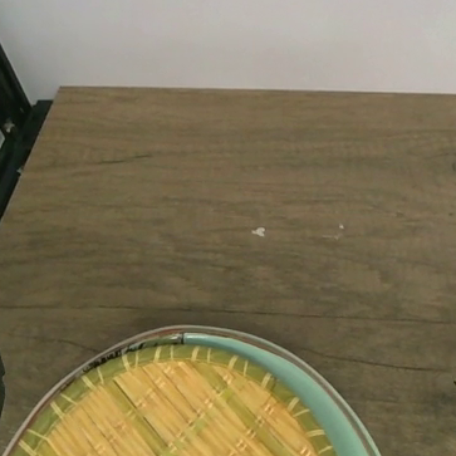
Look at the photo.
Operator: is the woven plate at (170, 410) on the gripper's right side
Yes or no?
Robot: no
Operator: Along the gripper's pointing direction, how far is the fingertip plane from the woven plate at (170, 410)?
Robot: It's 121 millimetres.
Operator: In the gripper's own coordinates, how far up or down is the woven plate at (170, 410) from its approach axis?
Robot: Go 157 millimetres down.
